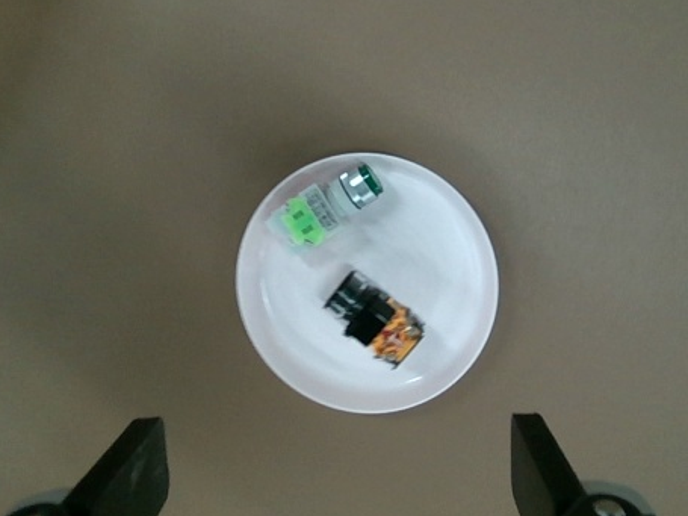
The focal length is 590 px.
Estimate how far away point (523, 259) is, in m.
0.408
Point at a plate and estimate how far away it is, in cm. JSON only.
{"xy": [419, 241], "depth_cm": 41.6}
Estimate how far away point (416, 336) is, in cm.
40.1
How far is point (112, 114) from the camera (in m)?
0.443
